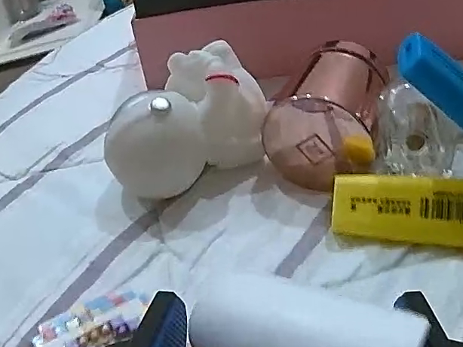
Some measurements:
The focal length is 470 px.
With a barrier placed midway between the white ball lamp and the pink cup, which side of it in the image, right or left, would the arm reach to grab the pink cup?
right
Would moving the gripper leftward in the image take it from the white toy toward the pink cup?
no
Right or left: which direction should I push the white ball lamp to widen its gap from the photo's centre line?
left
